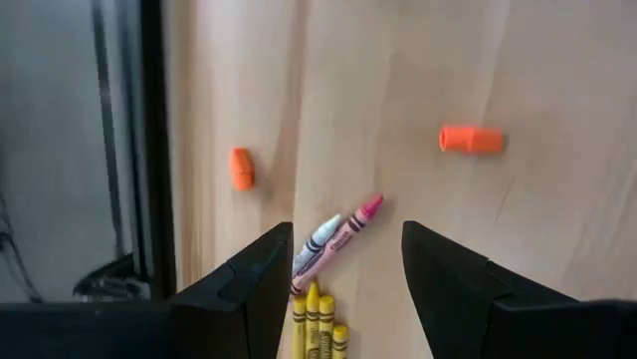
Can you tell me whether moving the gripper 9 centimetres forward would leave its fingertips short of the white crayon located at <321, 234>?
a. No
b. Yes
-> a
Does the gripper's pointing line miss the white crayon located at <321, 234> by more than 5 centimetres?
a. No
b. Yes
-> a
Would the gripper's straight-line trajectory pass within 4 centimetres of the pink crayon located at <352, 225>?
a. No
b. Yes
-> b
